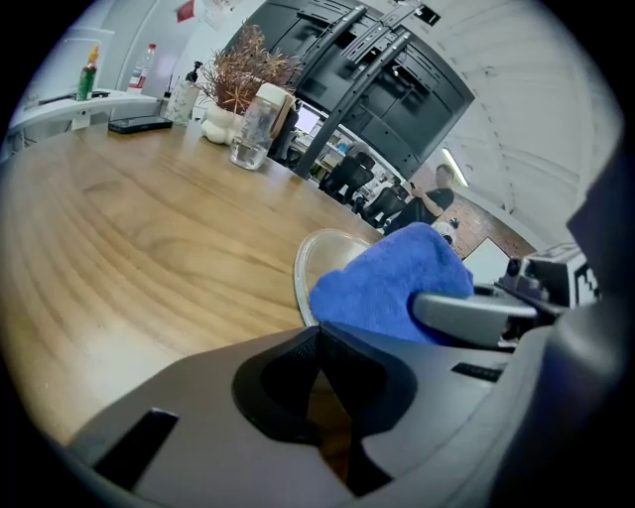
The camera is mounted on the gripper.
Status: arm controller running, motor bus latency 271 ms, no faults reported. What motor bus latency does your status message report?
The reported motor bus latency is 271 ms.
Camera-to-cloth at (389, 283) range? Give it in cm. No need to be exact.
11
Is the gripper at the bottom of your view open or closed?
Mostly closed, tips together
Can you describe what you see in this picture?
A wooden table holds a blue cloth over a round dish, a clear bottle and a vase of dried flowers, with my gripper in front and an office with a large screen, chairs and a person behind.
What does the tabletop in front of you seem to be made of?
The tabletop seems to be made of wood.
